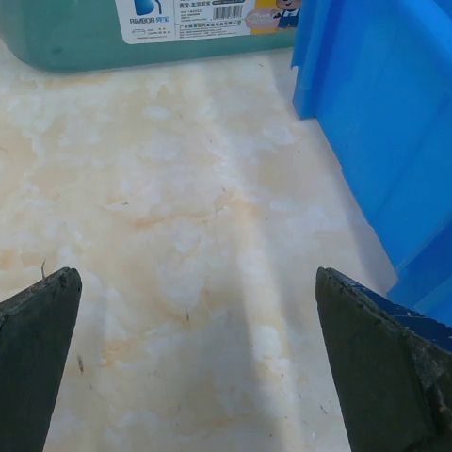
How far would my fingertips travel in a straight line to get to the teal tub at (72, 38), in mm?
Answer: 199 millimeters
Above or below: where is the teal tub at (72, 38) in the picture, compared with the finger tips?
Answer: above
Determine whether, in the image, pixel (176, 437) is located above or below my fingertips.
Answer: below
